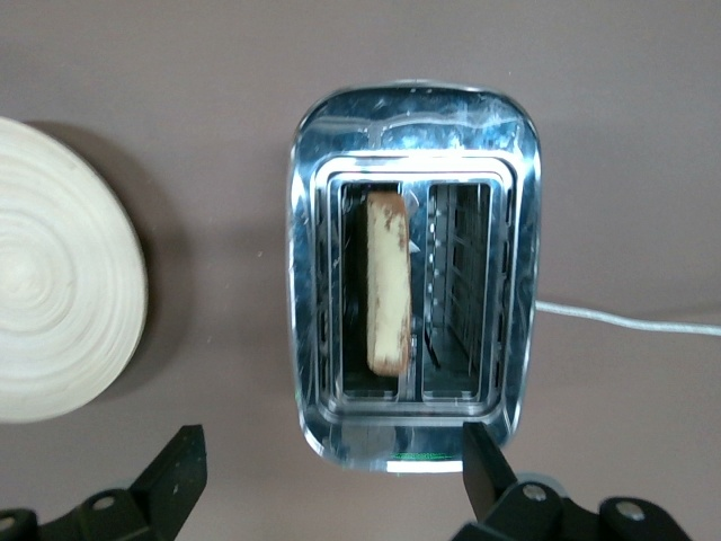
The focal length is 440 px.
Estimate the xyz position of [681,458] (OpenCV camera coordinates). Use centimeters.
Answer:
(35.5, 20.7, 48.2)

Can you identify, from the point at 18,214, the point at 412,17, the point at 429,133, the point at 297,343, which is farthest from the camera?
the point at 18,214

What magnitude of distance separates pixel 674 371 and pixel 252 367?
452 millimetres

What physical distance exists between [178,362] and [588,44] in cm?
51.9

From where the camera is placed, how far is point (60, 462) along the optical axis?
1.639ft

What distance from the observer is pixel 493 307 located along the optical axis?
276mm

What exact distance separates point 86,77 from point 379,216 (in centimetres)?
36.8

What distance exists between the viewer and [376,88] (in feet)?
0.807

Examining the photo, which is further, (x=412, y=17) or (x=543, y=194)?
(x=543, y=194)

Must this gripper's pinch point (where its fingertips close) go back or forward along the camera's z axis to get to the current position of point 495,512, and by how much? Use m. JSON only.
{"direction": "back", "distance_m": 0.065}

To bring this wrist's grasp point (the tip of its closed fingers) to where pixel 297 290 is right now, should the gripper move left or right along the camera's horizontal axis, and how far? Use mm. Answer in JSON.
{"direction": "left", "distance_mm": 29}

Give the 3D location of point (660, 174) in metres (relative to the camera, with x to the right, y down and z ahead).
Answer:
(0.291, -0.096, 0.423)

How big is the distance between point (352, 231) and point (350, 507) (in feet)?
1.243

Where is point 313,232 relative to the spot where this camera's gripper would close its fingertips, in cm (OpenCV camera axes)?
(-1.9, -8.3, 9.8)

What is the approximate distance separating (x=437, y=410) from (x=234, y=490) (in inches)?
13.29

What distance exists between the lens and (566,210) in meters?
0.432

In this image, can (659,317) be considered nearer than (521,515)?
No

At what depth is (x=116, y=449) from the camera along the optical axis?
1.623 ft

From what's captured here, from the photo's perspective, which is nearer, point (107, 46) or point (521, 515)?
point (521, 515)

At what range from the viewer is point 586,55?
1.323 feet

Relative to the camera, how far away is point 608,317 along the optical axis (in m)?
0.452

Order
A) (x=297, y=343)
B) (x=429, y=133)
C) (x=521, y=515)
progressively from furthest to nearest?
(x=297, y=343), (x=429, y=133), (x=521, y=515)

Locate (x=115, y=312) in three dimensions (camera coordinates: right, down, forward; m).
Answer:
(-0.247, 0.040, 0.432)

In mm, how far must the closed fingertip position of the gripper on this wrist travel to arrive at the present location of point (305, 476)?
380

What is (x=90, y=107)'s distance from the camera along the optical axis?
1.385 ft

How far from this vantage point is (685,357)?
45.9cm

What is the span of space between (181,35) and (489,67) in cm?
29.1
